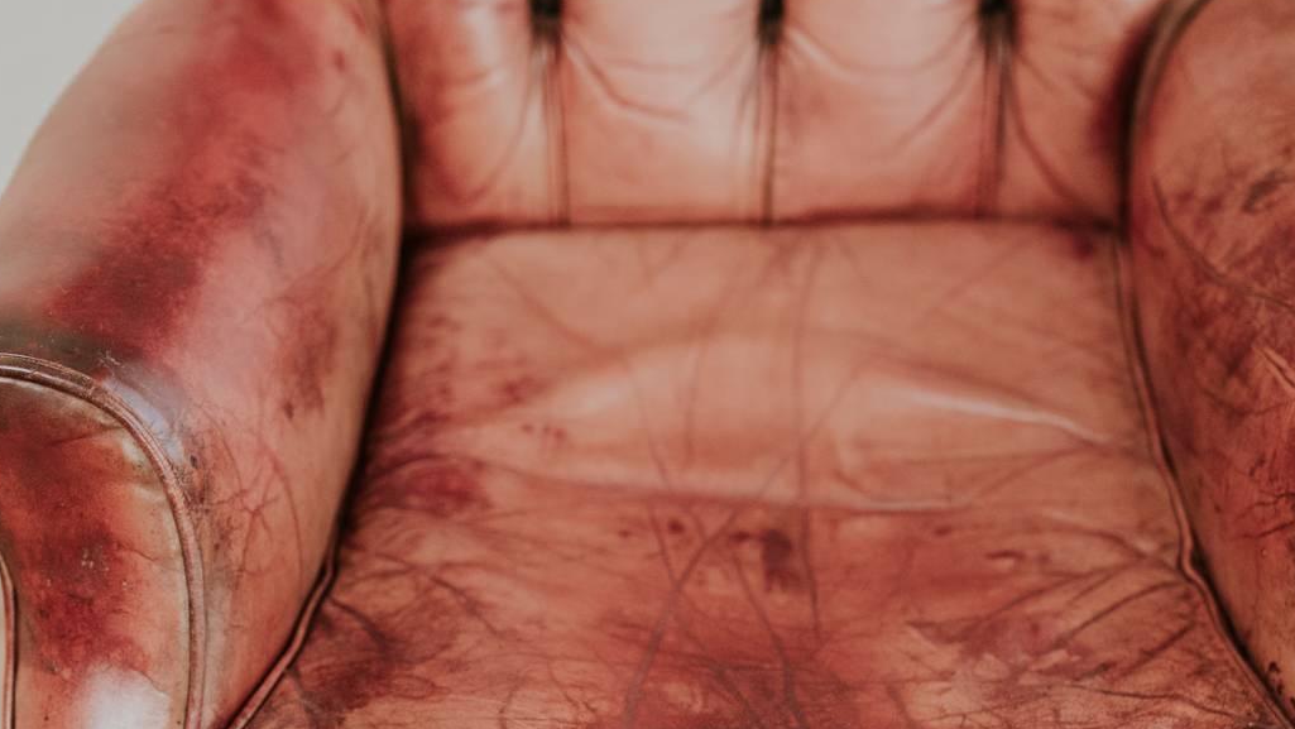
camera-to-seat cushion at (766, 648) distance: 4.5 feet
